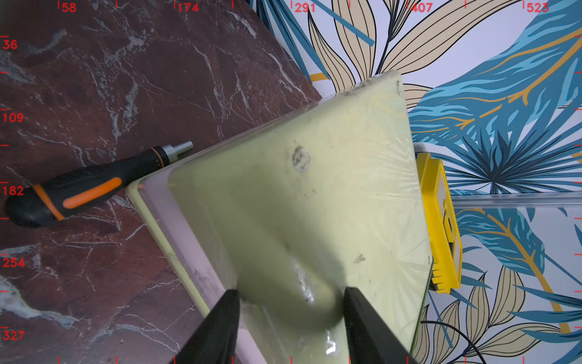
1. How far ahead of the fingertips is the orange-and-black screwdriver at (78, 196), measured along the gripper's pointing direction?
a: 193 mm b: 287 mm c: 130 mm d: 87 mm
d
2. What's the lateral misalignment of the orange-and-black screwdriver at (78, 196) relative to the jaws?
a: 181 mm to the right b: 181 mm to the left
b
